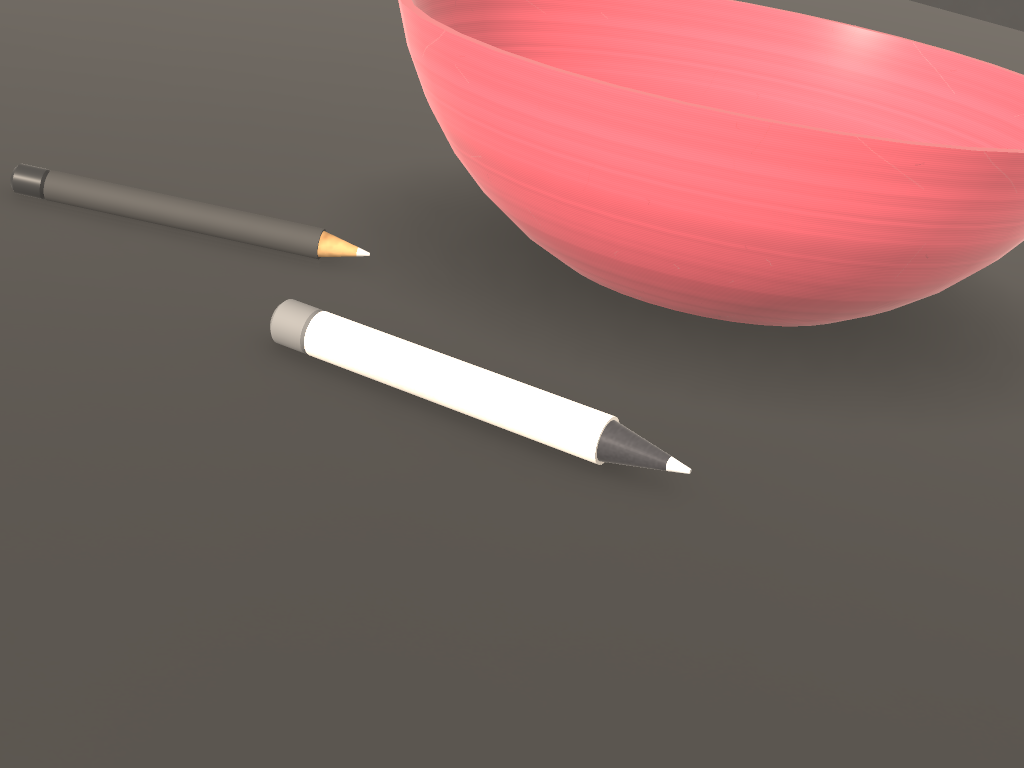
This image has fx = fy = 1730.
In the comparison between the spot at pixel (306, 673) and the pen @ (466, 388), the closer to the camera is the spot at pixel (306, 673).
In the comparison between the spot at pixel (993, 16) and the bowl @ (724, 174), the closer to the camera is the bowl @ (724, 174).
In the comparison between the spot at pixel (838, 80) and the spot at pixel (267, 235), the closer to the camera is the spot at pixel (267, 235).
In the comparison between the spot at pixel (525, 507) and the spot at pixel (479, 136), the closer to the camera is the spot at pixel (525, 507).
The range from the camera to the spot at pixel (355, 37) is 68 centimetres.
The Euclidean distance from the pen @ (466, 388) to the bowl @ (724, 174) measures 8 centimetres.
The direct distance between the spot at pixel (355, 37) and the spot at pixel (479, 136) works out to 30 centimetres.
